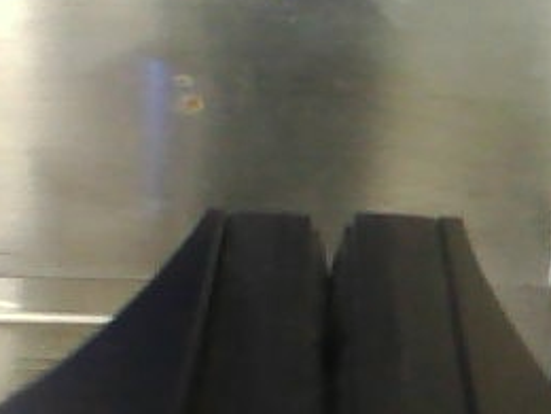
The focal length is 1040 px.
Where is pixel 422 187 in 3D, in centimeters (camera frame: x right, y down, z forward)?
(2.5, -0.3, 18.1)

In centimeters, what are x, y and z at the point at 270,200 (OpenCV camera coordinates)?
(-0.1, -0.1, 18.1)

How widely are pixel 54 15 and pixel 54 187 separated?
32mm

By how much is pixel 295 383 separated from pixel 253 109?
10.0cm

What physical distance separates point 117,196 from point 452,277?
99 mm

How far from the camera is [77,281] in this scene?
7.70 inches

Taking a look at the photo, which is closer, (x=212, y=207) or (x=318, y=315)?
(x=318, y=315)

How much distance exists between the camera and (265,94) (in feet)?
0.586

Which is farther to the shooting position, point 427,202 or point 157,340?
point 427,202

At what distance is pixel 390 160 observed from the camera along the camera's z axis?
0.179 m

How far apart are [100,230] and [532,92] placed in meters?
0.081

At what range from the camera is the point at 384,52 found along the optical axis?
0.580 feet

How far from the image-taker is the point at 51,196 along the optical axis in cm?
18.9

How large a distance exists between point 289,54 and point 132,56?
26 mm

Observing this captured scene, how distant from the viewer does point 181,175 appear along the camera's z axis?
18.1 cm

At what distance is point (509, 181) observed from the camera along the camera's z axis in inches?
7.53

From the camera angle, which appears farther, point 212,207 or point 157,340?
point 212,207

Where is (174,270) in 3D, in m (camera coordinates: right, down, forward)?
(-0.009, 0.006, 0.100)

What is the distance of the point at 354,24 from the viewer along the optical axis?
0.569ft

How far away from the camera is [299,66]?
17.6cm
